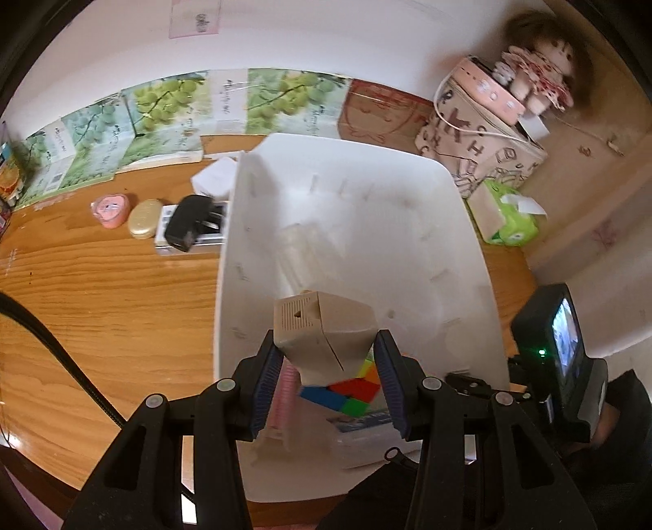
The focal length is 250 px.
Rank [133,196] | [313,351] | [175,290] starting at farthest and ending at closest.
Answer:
[133,196] → [175,290] → [313,351]

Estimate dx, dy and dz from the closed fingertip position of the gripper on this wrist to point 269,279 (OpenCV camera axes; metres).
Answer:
(-0.059, -0.027, 0.124)

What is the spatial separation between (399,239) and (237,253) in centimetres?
20.7

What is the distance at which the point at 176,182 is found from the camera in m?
0.28

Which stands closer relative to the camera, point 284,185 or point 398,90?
point 284,185

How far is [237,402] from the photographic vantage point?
0.07 metres

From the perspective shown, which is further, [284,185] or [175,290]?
[284,185]

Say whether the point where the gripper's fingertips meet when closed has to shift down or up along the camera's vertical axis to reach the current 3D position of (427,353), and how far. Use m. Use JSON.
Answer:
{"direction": "down", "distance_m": 0.059}

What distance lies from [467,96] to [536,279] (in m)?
0.37

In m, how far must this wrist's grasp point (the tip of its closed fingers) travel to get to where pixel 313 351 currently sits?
0.02

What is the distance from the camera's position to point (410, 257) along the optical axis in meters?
0.31

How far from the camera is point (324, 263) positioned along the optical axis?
28.0 centimetres

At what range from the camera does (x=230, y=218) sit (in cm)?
17.6

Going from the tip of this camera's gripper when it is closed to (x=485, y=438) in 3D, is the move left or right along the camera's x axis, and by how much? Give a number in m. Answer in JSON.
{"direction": "right", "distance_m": 0.050}

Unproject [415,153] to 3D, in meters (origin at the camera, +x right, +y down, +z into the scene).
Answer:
(0.168, -0.226, 0.417)

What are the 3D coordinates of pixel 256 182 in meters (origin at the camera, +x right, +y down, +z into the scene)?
(-0.083, -0.105, 0.273)

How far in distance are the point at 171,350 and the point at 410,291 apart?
274mm

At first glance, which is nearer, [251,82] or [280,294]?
[280,294]

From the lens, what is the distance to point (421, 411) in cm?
6.6

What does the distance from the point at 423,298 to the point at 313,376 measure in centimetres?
20.8

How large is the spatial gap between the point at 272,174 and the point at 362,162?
0.352ft

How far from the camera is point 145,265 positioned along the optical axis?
23.0cm

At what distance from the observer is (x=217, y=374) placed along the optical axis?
0.13 metres

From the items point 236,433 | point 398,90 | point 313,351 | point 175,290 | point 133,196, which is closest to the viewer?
point 236,433

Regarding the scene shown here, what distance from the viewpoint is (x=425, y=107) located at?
361mm

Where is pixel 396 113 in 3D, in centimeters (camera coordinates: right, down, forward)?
(12.6, -28.8, 37.5)

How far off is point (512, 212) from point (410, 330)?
0.871 feet
